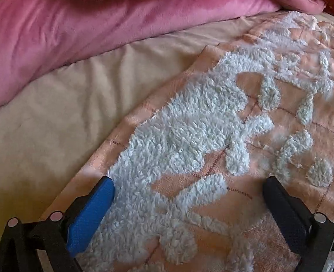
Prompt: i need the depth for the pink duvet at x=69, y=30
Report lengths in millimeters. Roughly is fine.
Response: 162 mm

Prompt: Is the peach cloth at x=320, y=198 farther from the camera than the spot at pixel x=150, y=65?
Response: nope

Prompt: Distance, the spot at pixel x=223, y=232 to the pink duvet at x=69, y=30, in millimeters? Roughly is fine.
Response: 234 mm

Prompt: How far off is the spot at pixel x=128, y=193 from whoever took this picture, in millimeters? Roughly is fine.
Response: 88 mm

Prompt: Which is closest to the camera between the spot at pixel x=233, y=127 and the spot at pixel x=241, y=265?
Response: the spot at pixel x=241, y=265

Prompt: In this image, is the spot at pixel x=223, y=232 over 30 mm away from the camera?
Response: yep

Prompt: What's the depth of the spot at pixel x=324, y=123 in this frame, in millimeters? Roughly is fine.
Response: 81 mm

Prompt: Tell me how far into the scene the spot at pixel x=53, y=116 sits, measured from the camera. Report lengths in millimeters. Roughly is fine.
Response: 142 mm

